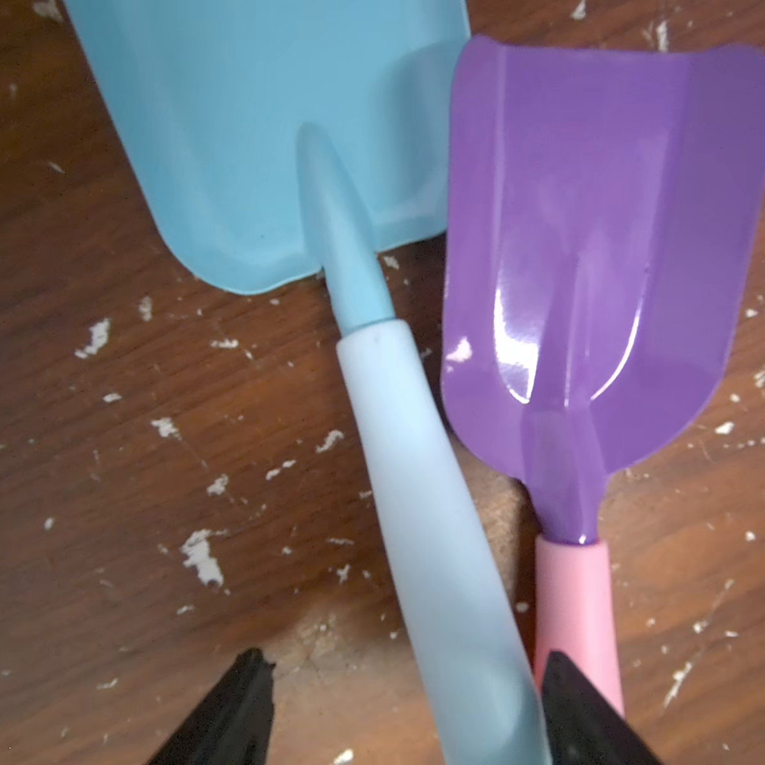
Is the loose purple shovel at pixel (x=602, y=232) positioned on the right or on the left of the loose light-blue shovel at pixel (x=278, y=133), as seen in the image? Right.
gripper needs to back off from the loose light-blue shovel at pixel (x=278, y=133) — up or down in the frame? Down.
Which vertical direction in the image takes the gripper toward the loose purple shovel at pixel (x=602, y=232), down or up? Up.
